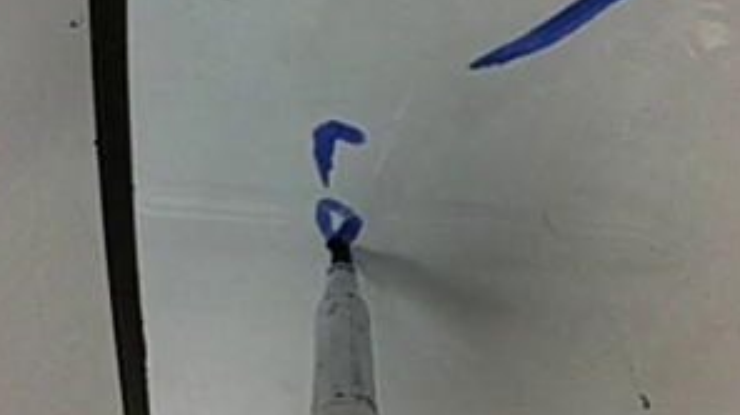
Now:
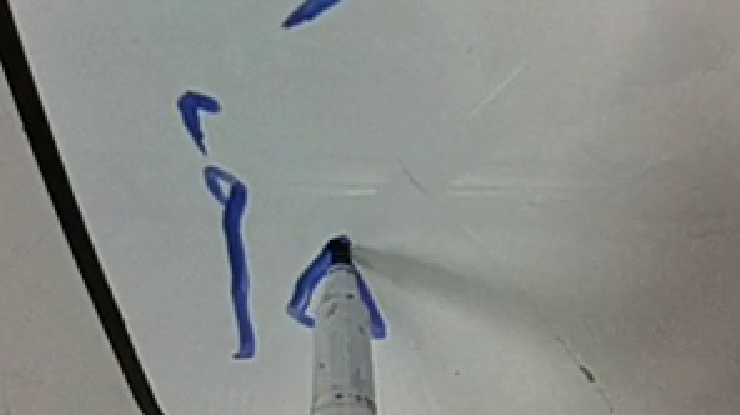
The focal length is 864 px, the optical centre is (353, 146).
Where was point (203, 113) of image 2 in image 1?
[341, 144]
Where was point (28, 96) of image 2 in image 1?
[114, 106]
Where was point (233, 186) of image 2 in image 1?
[347, 219]
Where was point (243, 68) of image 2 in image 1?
[406, 103]
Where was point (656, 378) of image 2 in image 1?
[703, 405]
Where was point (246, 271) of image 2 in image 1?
hidden
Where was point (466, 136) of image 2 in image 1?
[613, 185]
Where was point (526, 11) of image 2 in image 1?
[706, 80]
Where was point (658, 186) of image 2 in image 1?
out of view
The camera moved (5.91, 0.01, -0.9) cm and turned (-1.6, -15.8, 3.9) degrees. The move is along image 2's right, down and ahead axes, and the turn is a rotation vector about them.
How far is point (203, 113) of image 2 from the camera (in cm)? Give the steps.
Match in image 1: (341, 144)
Lens distortion: small
Without the rotation = (341, 144) rotated by (1.6, 15.8, -3.9) degrees = (583, 112)
Shift in x = 583 - 203 = 380 px
Pixels from centre = 583 - 353 = 230 px
Depth = (focal length * move right - pixels from centre * move ahead) / shift = (864 * 5.91 - 230 * (-0.9)) / 380 = (5106.24 - (-207)) / 380 = 5313.24 / 380 = 14.0 cm
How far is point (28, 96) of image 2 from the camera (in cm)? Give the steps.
Match in image 1: (114, 106)
Lens distortion: too large to triangulate
Depth ≈ 15.1 cm
